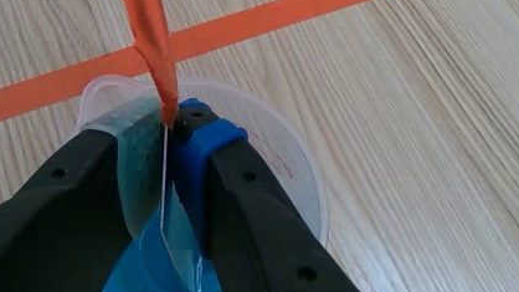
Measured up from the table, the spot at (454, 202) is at 0.0in.
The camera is 9.6in above the table.
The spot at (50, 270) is 6.3in above the table.
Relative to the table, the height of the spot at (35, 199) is 6.5in.
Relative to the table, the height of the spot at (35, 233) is 6.6in.
